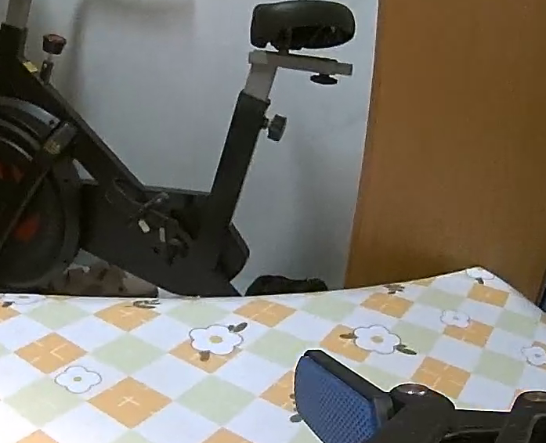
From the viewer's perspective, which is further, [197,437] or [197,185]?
[197,185]

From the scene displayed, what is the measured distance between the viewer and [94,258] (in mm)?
1374

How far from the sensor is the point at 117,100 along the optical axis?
146.6 cm

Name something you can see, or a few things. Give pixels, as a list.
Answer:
- exercise bike (126,181)

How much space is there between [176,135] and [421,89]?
846 millimetres

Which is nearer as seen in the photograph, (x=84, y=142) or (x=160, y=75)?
(x=84, y=142)

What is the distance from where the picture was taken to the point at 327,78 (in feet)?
3.602

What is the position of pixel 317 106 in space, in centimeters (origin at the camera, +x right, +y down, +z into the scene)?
(11.2, -27.1, 137.9)

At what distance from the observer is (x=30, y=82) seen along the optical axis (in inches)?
46.92

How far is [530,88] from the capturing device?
2.337ft

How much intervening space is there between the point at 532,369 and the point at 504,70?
0.370 m

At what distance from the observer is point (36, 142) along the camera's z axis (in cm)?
120.3

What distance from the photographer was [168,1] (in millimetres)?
1349

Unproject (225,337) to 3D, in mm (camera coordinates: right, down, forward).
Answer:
(-47, 122, 609)

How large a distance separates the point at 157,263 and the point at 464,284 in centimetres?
73.0

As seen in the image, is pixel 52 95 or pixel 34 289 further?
pixel 34 289

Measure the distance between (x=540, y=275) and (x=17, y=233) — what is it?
3.729 ft

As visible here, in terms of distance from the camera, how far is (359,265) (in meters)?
0.862
